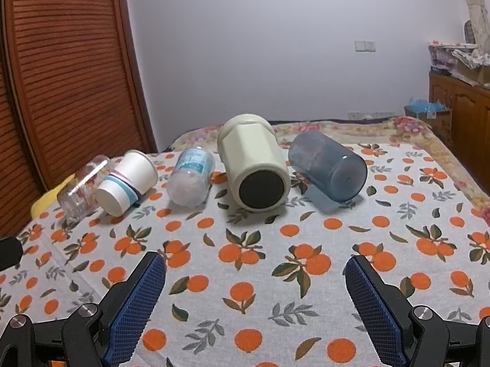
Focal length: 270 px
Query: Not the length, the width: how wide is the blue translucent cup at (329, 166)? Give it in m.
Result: I'd say 0.064 metres.
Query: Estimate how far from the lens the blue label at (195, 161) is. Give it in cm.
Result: That's 35.4 centimetres.
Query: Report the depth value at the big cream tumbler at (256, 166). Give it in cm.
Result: Its depth is about 29.1 centimetres.
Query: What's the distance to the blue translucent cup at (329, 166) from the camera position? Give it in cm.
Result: That's 30.7 centimetres.
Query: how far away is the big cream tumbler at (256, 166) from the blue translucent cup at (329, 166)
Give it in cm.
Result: Roughly 8.6 centimetres in a straight line.
